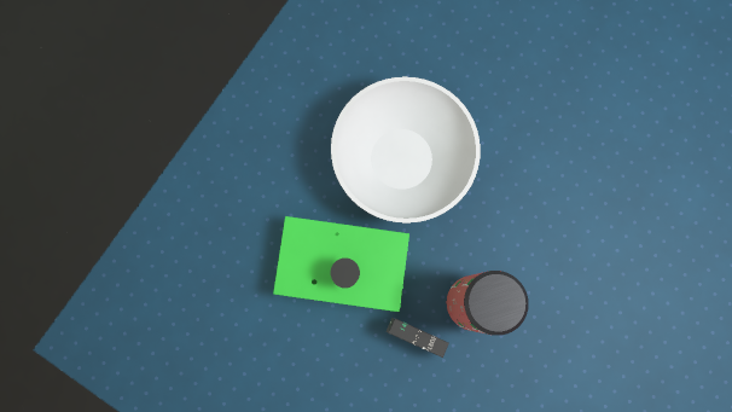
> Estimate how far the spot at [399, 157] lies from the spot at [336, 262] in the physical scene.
Around 16.2 cm
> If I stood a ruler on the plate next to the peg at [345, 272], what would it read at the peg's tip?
Around 3.3 cm
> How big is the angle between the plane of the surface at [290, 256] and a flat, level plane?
Around 0°
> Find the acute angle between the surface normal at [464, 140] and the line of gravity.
Around 56°
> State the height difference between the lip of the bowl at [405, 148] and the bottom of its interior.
Around 5.2 cm
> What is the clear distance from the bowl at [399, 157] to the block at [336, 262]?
Around 2.0 cm
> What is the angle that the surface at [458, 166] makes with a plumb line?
Around 40°
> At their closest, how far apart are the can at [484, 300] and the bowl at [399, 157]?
Around 7.6 cm
